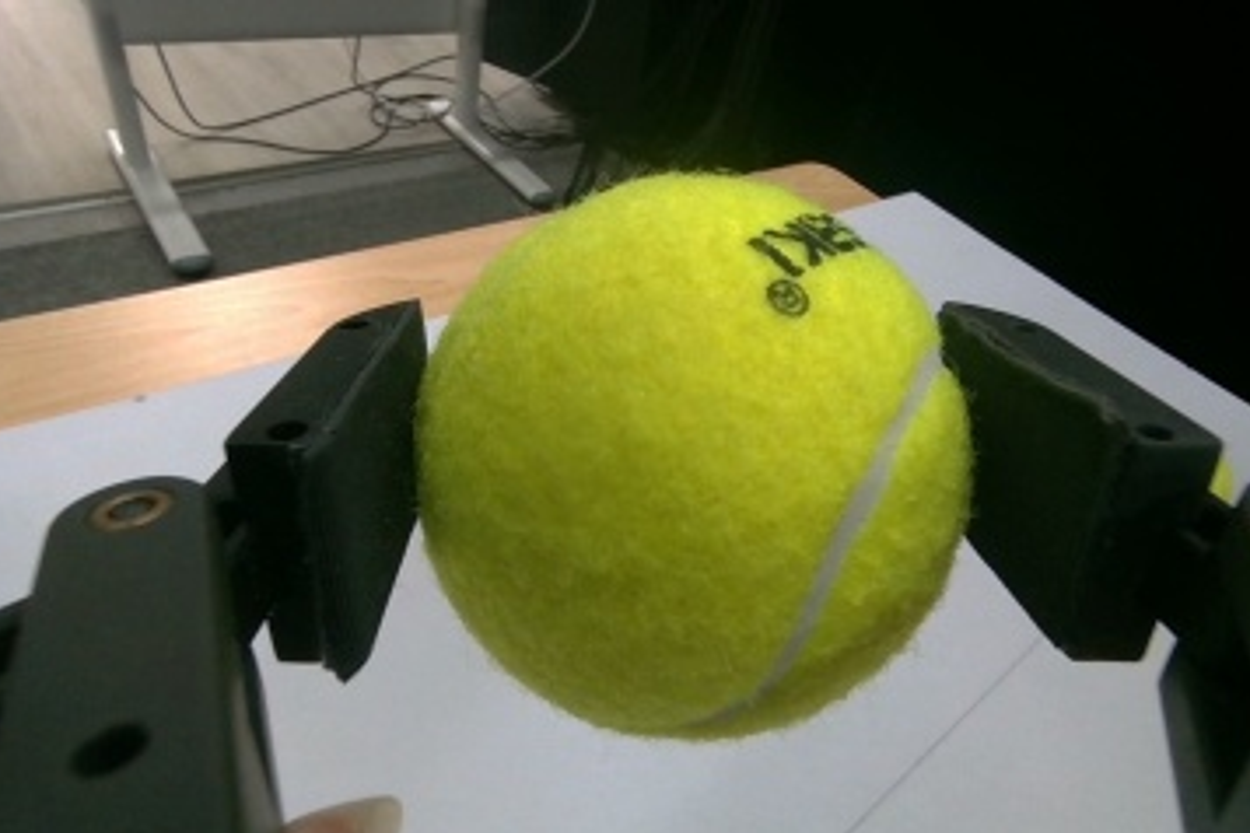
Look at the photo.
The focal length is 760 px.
The real width of the tennis ball located at [695, 428] is roughly 6.5cm.
The estimated depth of the tennis ball located at [695, 428] from the camera is 7.6cm.
